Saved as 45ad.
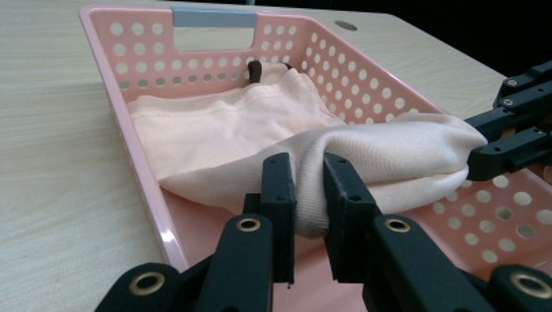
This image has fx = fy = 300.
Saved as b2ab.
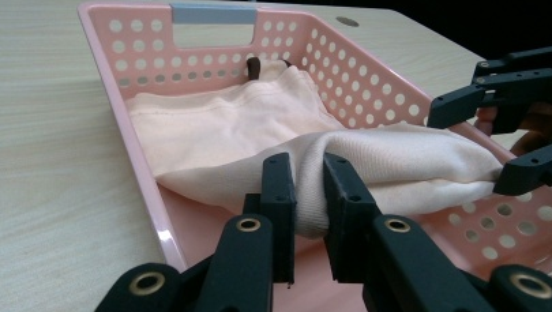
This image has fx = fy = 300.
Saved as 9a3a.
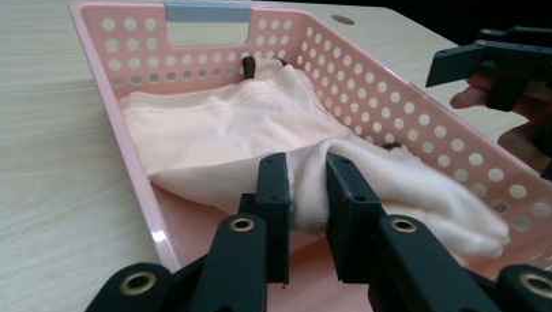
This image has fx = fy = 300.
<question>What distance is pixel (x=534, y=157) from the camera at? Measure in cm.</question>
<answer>~21.8 cm.</answer>
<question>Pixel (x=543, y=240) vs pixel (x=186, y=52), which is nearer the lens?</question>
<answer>Pixel (x=543, y=240).</answer>
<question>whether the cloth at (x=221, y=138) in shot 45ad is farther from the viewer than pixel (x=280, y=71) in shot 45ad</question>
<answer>Nope.</answer>
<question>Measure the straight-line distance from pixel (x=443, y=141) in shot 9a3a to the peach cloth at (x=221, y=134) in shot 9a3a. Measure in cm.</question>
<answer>~17.4 cm.</answer>
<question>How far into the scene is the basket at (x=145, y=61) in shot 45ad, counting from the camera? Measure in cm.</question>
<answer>~25.1 cm.</answer>
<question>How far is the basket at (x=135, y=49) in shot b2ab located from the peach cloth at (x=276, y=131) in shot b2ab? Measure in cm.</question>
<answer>~13.3 cm.</answer>
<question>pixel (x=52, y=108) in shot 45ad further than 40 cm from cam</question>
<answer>Nope.</answer>
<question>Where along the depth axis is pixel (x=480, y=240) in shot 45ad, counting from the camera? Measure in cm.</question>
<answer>~20.6 cm.</answer>
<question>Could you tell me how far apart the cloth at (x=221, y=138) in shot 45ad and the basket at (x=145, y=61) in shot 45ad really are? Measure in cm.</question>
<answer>~9.2 cm.</answer>
